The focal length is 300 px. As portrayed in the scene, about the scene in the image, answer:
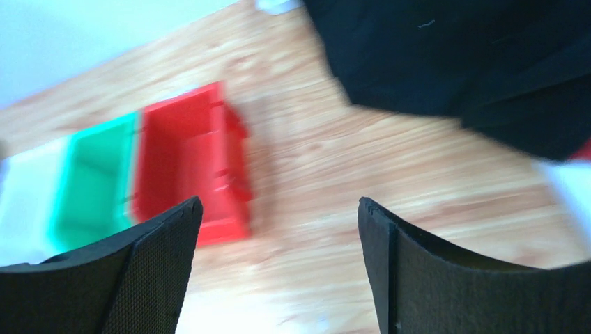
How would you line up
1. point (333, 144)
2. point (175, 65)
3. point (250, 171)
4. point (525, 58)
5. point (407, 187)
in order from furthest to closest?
point (175, 65)
point (250, 171)
point (333, 144)
point (407, 187)
point (525, 58)

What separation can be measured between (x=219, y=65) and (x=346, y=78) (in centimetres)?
24.2

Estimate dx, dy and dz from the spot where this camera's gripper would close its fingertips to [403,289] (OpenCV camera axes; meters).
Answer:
(0.039, 0.017, -0.061)

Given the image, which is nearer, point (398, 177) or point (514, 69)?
point (514, 69)

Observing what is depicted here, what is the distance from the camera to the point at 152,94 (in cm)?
50.4

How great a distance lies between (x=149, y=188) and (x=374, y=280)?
11.92 inches

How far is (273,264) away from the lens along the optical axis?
327mm

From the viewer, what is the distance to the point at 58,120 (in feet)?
1.871

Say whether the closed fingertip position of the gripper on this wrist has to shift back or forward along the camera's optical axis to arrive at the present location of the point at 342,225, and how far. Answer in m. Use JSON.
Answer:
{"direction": "forward", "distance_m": 0.169}

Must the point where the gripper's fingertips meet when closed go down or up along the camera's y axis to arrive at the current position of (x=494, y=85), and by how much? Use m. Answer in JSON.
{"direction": "up", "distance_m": 0.082}

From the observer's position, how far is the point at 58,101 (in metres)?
0.595

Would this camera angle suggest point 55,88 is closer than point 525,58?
No

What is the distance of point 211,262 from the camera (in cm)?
35.1

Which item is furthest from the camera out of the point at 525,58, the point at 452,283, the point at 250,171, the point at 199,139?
the point at 199,139

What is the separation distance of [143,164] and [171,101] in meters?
0.085

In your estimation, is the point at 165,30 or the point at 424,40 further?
the point at 165,30

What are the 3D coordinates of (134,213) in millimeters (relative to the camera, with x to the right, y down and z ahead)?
(-172, 52, 323)

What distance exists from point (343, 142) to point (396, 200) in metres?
0.091

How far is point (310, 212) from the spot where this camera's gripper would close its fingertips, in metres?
0.191

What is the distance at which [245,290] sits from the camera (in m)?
0.326

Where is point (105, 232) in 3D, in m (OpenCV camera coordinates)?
(-0.261, 0.094, 0.414)

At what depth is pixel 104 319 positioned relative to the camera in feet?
0.233

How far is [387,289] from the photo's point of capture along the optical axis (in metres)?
0.103

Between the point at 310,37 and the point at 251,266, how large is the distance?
0.324 meters

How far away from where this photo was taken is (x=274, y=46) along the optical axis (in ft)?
1.484

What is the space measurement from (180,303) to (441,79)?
0.915 feet

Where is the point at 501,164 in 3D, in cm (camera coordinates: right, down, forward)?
(20.3, -0.1, 29.0)
